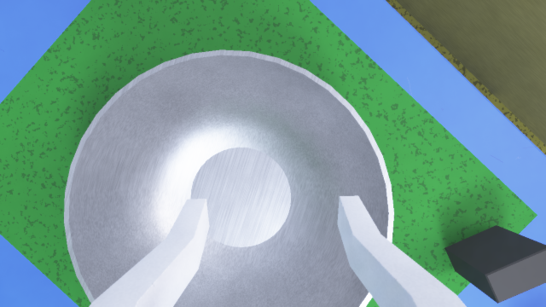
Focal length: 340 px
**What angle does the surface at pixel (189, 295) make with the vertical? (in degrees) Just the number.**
40

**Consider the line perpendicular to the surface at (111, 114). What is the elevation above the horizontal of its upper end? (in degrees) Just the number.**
12

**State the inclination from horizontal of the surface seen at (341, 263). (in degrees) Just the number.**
58

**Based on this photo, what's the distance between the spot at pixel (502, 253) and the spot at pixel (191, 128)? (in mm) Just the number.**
235

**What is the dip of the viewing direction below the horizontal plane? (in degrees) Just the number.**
87

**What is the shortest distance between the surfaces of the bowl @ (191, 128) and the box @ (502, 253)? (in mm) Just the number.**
72

